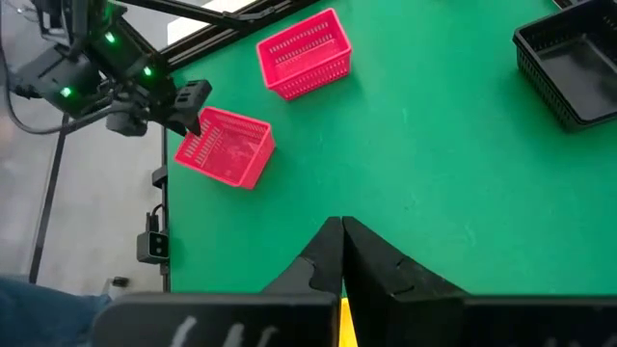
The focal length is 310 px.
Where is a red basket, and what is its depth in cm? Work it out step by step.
Position in the image: (305, 54)
Edge pixels: (290, 26), (318, 87)
Span in pixels = √((318 - 290)² + (87 - 26)²) = 67 px
True span ≈ 12.4 cm
Depth = focal length × true span / span in pixels = 310 × 12.4 / 67 = 57.4 cm
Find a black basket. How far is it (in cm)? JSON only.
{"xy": [566, 43], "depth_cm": 42.3}
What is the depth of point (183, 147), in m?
0.539
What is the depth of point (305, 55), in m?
0.585
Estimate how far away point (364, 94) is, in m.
0.515
